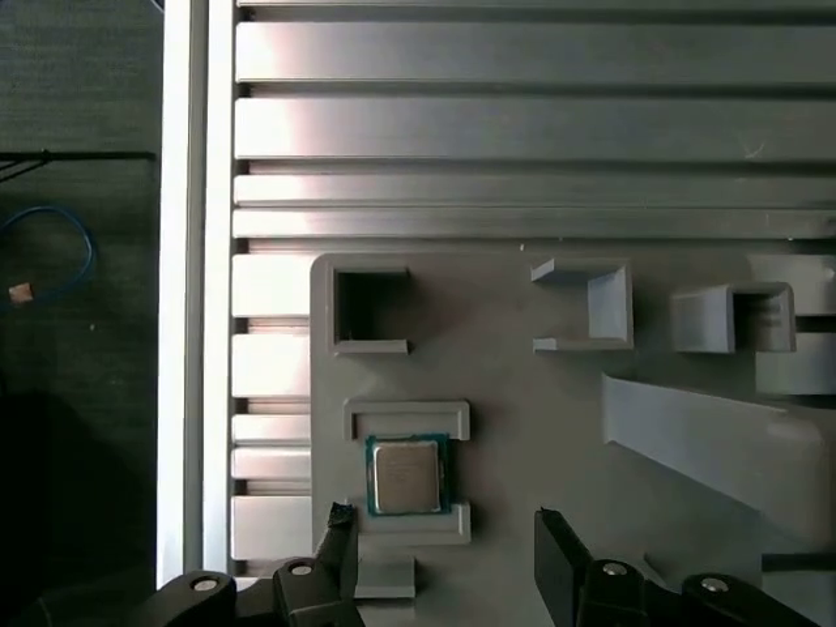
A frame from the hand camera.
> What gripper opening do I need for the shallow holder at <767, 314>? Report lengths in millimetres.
Looks like 28 millimetres.
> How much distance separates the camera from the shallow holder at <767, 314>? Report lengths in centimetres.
It's roughly 22.2 centimetres from the lens.
